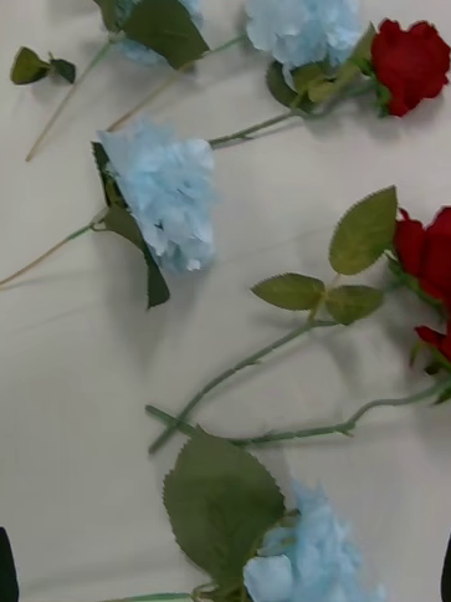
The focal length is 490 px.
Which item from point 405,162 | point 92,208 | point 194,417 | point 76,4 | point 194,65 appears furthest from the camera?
point 76,4

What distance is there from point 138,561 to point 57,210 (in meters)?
0.36

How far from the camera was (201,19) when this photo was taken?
622 millimetres

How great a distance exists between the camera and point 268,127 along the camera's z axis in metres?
0.52

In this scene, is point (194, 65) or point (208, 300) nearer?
point (208, 300)

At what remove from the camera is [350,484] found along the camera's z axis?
348 millimetres

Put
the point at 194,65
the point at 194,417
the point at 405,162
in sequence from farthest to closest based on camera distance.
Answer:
the point at 194,65 → the point at 405,162 → the point at 194,417

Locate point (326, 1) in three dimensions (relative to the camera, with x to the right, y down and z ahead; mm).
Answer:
(101, -300, 486)

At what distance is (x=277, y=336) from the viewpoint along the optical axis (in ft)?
1.35

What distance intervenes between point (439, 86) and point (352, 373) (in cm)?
28.5

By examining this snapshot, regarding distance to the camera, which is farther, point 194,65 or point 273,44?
point 194,65

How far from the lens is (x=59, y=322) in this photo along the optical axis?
46.9 centimetres

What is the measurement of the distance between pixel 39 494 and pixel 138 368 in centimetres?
13.0

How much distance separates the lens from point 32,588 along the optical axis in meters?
0.36

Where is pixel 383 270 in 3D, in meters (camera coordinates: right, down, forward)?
(0.133, -0.026, 0.415)

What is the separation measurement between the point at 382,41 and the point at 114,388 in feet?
1.31

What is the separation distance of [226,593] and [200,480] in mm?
71

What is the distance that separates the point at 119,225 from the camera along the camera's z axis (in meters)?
0.43

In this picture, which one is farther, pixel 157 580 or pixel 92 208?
pixel 92 208

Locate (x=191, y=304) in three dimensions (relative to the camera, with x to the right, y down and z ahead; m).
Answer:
(-0.031, 0.003, 0.444)

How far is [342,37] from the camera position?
50.0cm

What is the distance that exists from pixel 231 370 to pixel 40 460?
18.0 centimetres

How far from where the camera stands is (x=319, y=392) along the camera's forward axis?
0.38 m
